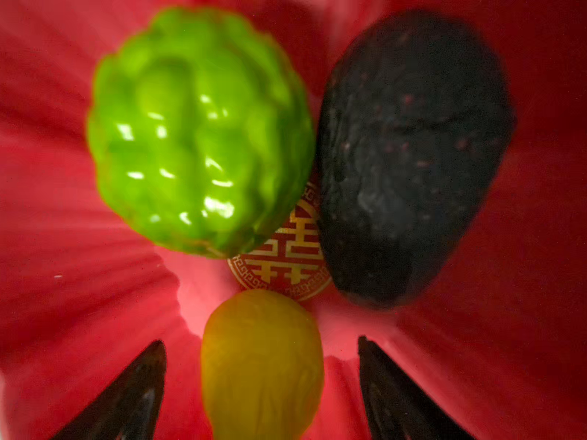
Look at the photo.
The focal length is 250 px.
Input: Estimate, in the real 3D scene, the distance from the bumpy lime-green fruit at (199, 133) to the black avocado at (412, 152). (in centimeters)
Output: roughly 5.4 centimeters
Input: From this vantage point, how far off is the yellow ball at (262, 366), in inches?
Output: 3.2 inches.
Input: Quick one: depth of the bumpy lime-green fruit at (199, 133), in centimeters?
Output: Its depth is about 5.2 centimeters.
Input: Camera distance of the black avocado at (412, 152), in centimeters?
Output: 6.9 centimeters, roughly.
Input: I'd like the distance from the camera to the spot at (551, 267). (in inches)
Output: 4.0 inches, roughly.
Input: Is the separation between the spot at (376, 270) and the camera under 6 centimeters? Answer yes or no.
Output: No
